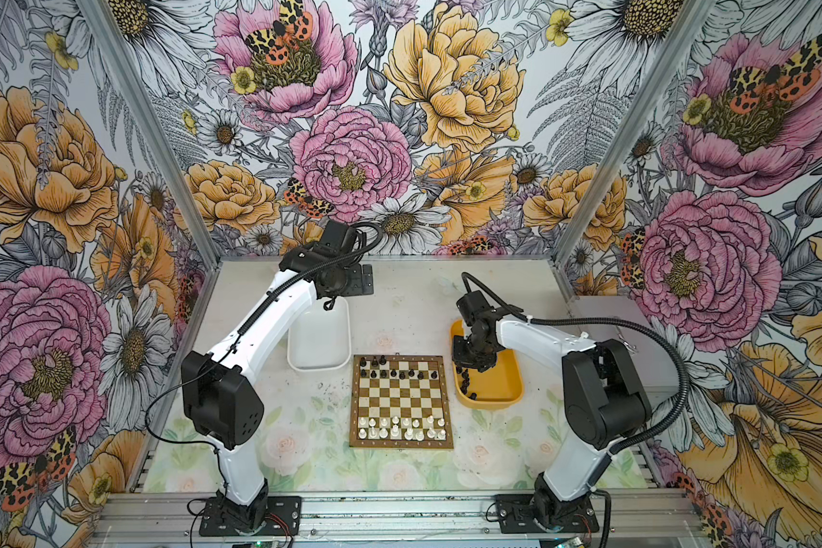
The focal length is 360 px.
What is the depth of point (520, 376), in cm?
90.2
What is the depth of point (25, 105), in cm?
60.1
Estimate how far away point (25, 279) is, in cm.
59.6
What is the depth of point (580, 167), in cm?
104.1
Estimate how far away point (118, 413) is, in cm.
81.4
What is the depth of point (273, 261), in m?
1.270
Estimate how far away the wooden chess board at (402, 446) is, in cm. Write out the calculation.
Edge pixels: (350, 446), (454, 447)
Real size: about 23.9 cm
Size in pixels = sqrt((454 - 350)^2 + (447 - 446)^2) = 104 px
Distance from the camera = focal length * real size / size in pixels = 360 * 23.9 / 104 = 82.7 cm
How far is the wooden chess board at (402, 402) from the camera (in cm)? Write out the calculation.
Edge pixels: (402, 448), (403, 355)
Real size: about 23.5 cm
Size in pixels = sqrt((403 - 402)^2 + (448 - 355)^2) = 93 px
Distance from the camera = focal length * real size / size in pixels = 360 * 23.5 / 93 = 91.0 cm
